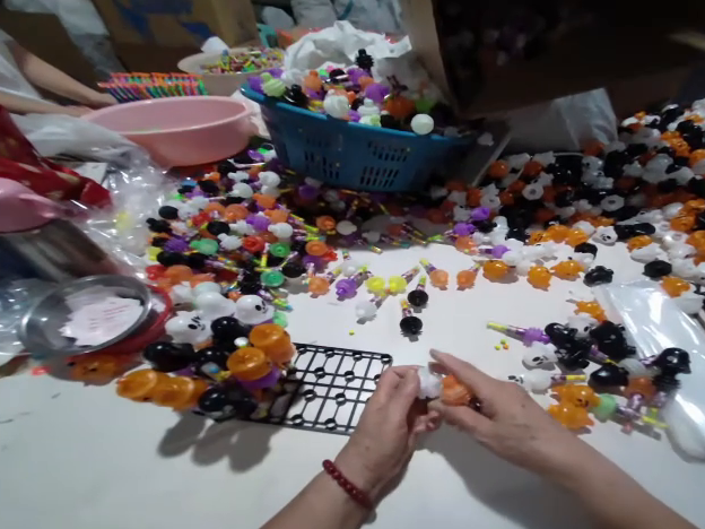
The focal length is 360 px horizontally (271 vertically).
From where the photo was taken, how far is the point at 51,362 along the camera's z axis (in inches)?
19.58

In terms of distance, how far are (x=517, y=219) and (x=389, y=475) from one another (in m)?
0.568

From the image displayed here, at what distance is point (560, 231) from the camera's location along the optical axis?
618 millimetres

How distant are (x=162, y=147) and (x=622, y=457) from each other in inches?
41.49

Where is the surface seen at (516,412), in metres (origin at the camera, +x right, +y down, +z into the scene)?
(0.128, 0.154, 0.249)

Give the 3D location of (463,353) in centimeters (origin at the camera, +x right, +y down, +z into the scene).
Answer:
(14.8, 15.7, 44.9)

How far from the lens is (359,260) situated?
0.612 metres

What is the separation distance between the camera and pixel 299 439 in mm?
382

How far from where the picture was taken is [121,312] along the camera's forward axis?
533 mm

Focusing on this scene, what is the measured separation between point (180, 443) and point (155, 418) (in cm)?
5.5

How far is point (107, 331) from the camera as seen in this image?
51.7 centimetres

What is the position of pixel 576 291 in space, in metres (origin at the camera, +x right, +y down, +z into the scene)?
(0.354, 0.055, 0.510)

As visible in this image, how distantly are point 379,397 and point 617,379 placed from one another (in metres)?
0.289

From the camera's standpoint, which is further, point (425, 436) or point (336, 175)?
point (336, 175)

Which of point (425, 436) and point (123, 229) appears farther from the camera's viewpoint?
point (123, 229)

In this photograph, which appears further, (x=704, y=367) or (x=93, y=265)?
(x=93, y=265)

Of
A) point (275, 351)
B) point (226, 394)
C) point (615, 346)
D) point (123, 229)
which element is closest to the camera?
point (226, 394)

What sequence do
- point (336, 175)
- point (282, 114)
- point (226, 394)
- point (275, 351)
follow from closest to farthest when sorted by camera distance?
point (226, 394) → point (275, 351) → point (282, 114) → point (336, 175)

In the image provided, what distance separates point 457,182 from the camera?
711mm

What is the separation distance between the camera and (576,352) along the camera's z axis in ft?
1.280

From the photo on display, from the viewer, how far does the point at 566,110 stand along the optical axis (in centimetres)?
72.2

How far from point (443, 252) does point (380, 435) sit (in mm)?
422

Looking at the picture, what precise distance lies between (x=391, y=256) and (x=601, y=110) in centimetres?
63.7
